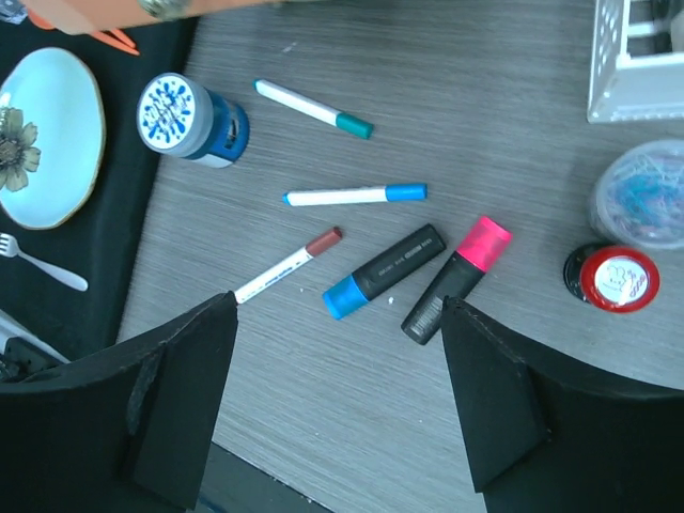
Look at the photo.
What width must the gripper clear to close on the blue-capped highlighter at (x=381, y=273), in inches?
Roughly 1.0 in.
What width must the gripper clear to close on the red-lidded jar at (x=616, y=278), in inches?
Roughly 1.3 in.
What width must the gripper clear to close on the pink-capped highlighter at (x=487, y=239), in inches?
Roughly 1.0 in.
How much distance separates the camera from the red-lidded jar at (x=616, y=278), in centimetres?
Roughly 21.2 cm.
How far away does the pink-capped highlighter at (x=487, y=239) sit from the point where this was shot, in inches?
Roughly 11.5 in.
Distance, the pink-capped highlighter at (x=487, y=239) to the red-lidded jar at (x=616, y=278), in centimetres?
Roughly 9.1 cm.
